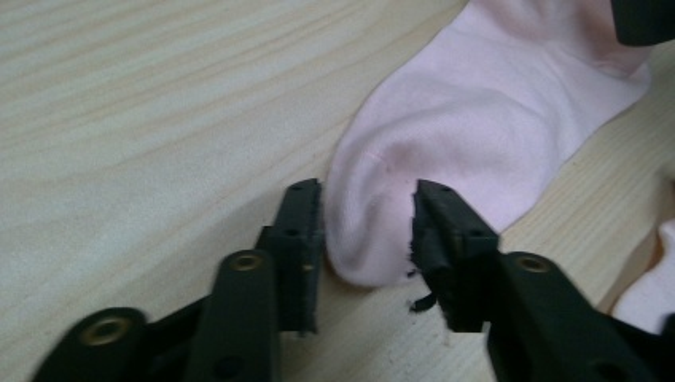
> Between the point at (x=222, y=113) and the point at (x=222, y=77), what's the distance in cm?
roughly 1.5 centimeters
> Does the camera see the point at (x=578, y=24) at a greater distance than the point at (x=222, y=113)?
yes
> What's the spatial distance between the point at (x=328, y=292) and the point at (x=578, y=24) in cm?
roughly 16.4 centimeters
